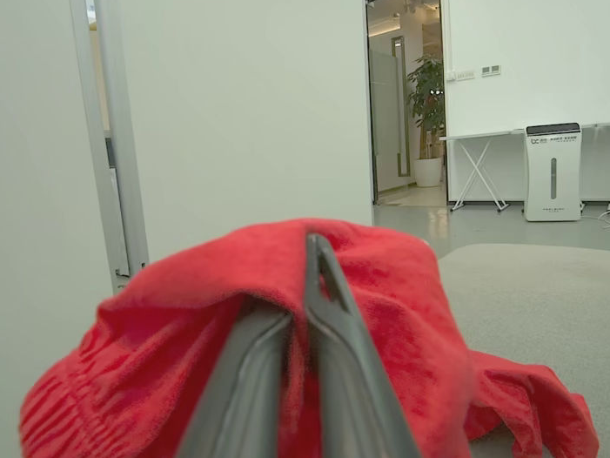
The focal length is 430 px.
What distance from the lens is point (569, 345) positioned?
0.63m

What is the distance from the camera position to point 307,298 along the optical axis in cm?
8.2

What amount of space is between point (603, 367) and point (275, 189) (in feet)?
2.52

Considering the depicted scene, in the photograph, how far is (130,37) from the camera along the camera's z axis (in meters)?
0.76

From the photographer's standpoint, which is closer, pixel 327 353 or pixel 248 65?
pixel 327 353

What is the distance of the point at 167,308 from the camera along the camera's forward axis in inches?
3.46

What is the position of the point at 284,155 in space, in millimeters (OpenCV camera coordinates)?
(-54, -194, 1130)

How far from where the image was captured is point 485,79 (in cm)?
346.3

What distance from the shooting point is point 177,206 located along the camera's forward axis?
0.86m

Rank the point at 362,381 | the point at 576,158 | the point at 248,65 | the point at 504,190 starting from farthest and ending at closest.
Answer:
1. the point at 504,190
2. the point at 576,158
3. the point at 248,65
4. the point at 362,381

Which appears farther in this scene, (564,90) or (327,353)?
(564,90)

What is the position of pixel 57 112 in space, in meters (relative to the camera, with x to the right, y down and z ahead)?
(-0.398, -0.188, 0.665)

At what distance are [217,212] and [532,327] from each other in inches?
25.32

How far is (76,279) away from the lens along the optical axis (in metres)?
0.70

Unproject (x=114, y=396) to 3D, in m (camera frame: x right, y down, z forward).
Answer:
(-0.040, 0.035, 0.087)

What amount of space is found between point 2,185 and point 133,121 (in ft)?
0.83

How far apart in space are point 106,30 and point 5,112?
0.23 metres

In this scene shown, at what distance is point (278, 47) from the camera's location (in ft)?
3.60

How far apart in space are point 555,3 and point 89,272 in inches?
140.63

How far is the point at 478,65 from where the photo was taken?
3.48 metres

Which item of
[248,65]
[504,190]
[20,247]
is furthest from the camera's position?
[504,190]

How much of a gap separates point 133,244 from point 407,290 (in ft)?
2.52
